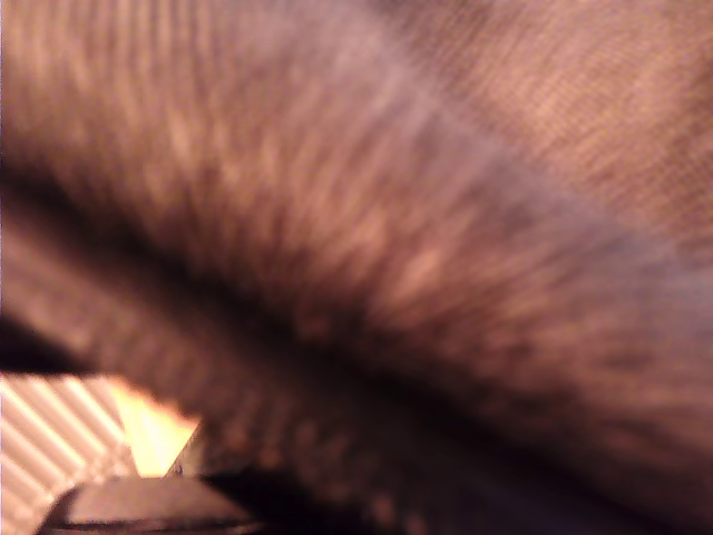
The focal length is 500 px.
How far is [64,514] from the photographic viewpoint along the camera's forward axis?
53 mm

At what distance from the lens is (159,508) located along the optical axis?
0.174 ft

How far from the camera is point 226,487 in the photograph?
0.06m

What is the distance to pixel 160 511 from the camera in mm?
53
